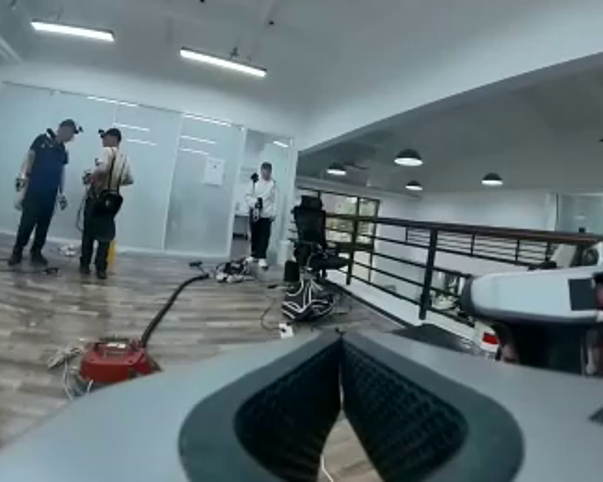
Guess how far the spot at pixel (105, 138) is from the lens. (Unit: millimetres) It's about 2739 mm away.
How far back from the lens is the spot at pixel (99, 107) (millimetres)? Roughly 3940 mm.
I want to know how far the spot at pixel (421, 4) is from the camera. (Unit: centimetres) It's roughly 234.6 cm from the lens.
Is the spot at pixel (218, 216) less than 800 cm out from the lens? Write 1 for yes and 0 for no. 1
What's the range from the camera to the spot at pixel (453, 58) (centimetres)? About 203.8 cm.
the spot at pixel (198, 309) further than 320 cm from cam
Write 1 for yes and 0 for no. 0
